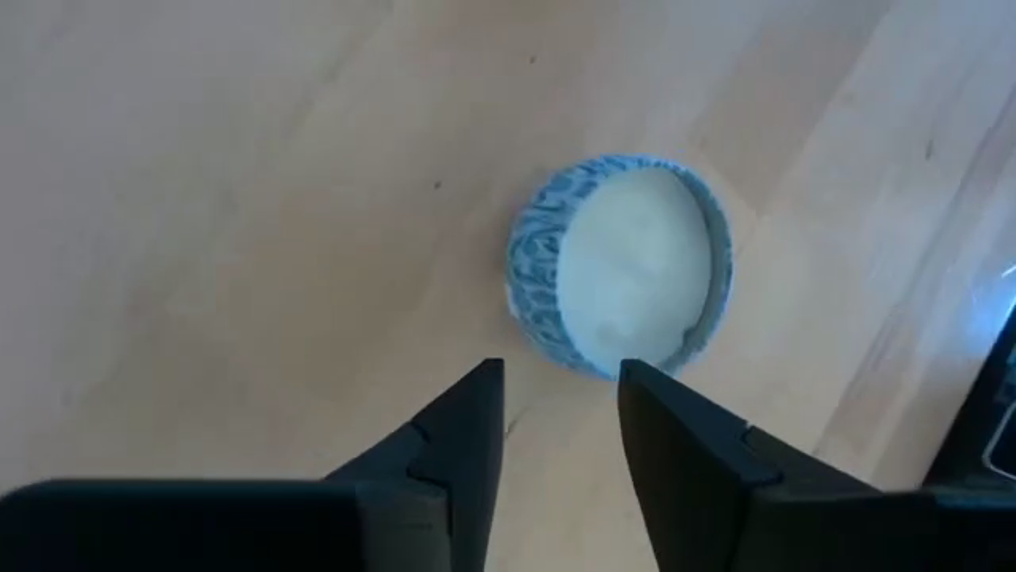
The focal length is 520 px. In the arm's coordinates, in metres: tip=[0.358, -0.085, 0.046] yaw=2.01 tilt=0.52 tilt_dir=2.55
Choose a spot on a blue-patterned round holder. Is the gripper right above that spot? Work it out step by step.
Blue-patterned round holder: at (542, 224)
Where the gripper would land: (467, 338)
Error right in the picture ≈ 0.011 m
Error up in the picture ≈ 0.035 m
Picture right, in the arm's axes = (cos(yaw), sin(yaw)) = (cos(2.01), sin(2.01)) = (-0.425, 0.905)
Picture up, in the arm's axes = (-sin(yaw), cos(yaw)) = (-0.905, -0.425)
Move = error right × picture right + error up × picture up = 0.011 × (-0.425, 0.905) + 0.035 × (-0.905, -0.425) = (-0.036, -0.005) m
New position = tip + move = (0.358, -0.085) + (-0.036, -0.005) = (0.322, -0.090) m
Distance to move = √((-0.036)² + (-0.005)²) = 0.036 m
Lined up (within 0.02 m)? 0.036 ≥ 0.02, so no
